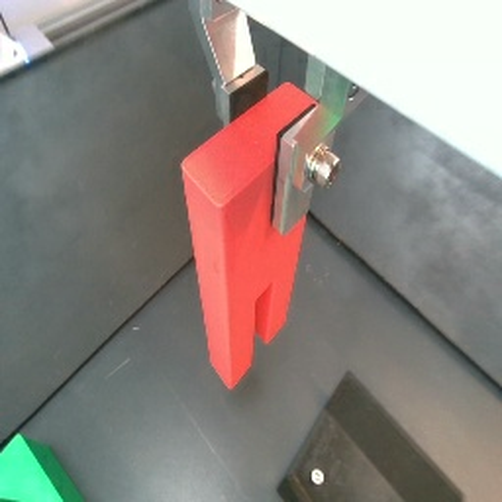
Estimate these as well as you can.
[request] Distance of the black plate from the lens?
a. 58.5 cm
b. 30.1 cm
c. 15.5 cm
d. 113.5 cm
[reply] b
